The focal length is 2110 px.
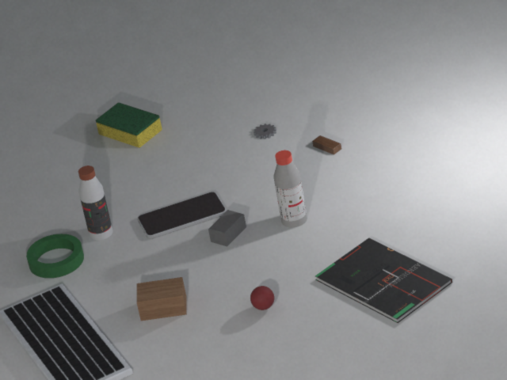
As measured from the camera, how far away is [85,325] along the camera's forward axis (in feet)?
12.18

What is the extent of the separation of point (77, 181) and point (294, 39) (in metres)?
0.61

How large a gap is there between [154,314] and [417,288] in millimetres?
466

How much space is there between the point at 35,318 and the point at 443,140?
872mm

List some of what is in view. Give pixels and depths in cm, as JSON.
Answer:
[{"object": "sponge", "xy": [128, 124], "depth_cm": 419.2}, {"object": "block", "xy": [161, 298], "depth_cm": 370.1}]

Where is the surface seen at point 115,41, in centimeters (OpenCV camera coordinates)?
(-29.8, -32.0, 453.8)

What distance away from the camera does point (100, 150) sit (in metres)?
4.20

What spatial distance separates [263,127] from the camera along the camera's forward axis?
4163 millimetres

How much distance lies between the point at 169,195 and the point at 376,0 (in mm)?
767

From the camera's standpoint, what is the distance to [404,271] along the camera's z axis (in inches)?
146.30

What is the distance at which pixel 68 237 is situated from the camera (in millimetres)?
3926

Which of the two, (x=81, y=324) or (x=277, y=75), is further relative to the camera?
(x=277, y=75)

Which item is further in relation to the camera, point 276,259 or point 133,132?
point 133,132

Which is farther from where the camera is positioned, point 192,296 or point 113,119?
point 113,119

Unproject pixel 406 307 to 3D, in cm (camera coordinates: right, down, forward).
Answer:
(26.5, 20.3, 363.4)

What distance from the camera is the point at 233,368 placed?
141.09 inches

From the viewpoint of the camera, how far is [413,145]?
13.283ft

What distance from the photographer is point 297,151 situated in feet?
13.42
